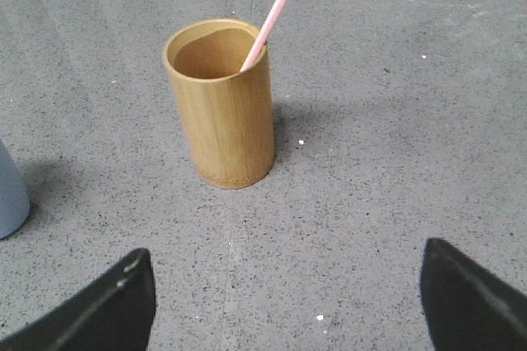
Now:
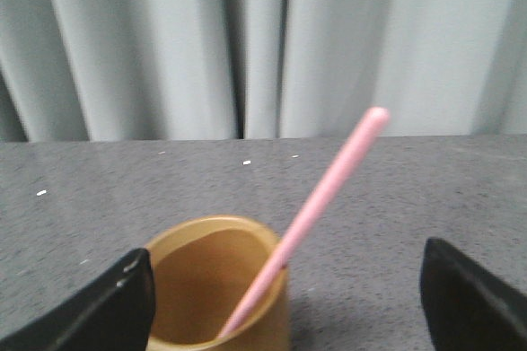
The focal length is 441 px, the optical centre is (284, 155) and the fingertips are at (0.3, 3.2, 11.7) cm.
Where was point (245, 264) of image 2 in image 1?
[240, 57]
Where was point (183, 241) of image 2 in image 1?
[195, 36]
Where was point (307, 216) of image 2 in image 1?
[279, 4]
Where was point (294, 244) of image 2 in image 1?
[272, 24]
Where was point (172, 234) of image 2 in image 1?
[185, 31]
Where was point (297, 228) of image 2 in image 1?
[273, 13]
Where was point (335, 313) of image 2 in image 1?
[304, 109]
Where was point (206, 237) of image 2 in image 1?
[211, 34]
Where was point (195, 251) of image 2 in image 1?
[205, 45]
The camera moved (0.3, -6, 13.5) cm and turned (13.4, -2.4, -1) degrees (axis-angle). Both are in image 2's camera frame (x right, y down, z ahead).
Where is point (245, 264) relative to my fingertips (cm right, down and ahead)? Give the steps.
Match in image 1: (240, 57)
Lens distortion: small
Without the rotation = (240, 57) rotated by (-13.4, 2.4, 1) degrees = (260, 161)
Disparity in y = 161 − 264 = -103 px
Pixels from centre = 161 − 155 = 6 px
Depth = (focal length × move down − pixels from centre × move ahead) / disparity = (441 × (-6) − 6 × 13.5) / (-103) = (-2646 − 81) / (-103) = -2727 / (-103) = 26.5 cm
Right of the camera = (x − centre x) × depth / focal length = (245 − 284) × 26.5 / 441 = -2.3 cm
Down from the camera = (y − centre y) × depth / focal length = (264 − 155) × 26.5 / 441 = 6.5 cm
Offset = (right, down, depth) − fingertips = (-2.3, 6.5, 26.5) − (0.3, 3.2, 11.7) = (-2.6, 3.3, 14.8) cm
Would the fingertips close on that exact spot? no
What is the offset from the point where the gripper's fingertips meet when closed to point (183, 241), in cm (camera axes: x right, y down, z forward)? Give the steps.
Match in image 1: (195, 36)
Lens distortion: small
Without the rotation = (195, 36) rotated by (-13.4, 2.4, 1) degrees = (218, 141)
Disparity in y = 141 − 241 = -100 px
Pixels from centre = 141 − 155 = -14 px
Depth = (focal length × move down − pixels from centre × move ahead) / disparity = (441 × (-6) − (-14) × 13.5) / (-100) = (-2646 − (-189)) / (-100) = -2457 / (-100) = 24.6 cm
Right of the camera = (x − centre x) × depth / focal length = (183 − 284) × 24.6 / 441 = -5.6 cm
Down from the camera = (y − centre y) × depth / focal length = (241 − 155) × 24.6 / 441 = 4.8 cm
Offset = (right, down, depth) − fingertips = (-5.6, 4.8, 24.6) − (0.3, 3.2, 11.7) = (-5.9, 1.6, 12.9) cm
Would the fingertips close on that exact spot? no
